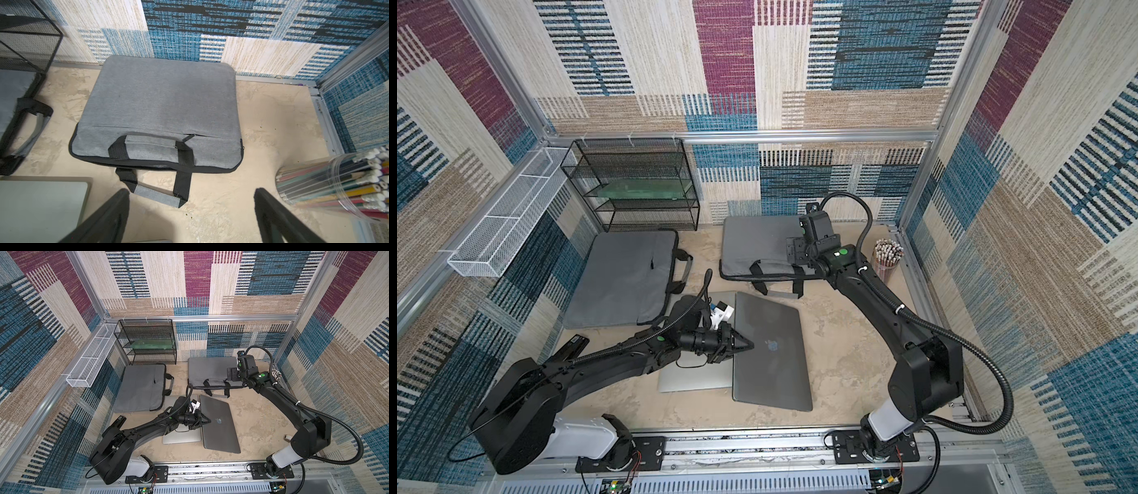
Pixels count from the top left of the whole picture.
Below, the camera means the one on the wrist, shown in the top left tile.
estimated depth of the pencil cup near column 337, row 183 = 19 cm.
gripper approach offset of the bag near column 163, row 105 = 28 cm.
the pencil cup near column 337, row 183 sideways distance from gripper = Right: 20 cm.
